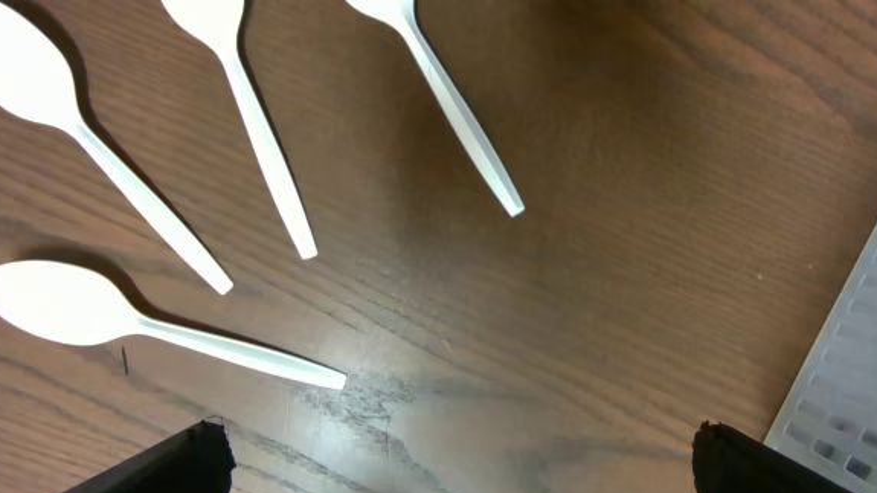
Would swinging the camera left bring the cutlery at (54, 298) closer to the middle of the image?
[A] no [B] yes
[B]
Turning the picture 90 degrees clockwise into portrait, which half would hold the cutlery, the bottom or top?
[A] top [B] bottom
[A]
